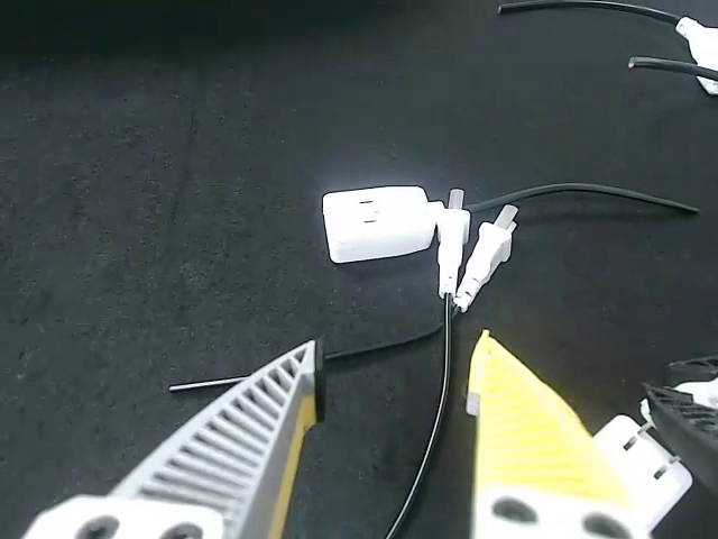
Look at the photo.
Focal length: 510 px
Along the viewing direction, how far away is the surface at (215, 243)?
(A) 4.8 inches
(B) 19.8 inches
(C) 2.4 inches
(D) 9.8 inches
(D) 9.8 inches
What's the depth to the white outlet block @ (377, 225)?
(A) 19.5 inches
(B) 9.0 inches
(B) 9.0 inches
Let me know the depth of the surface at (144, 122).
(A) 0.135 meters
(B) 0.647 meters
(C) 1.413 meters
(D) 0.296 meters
(D) 0.296 meters
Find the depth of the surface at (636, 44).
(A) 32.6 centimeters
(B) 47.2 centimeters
(A) 32.6 centimeters
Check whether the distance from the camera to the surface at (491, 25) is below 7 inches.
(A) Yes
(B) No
(B) No
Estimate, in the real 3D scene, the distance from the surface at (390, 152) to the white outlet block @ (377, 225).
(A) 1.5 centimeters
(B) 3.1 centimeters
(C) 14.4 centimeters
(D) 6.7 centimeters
(D) 6.7 centimeters
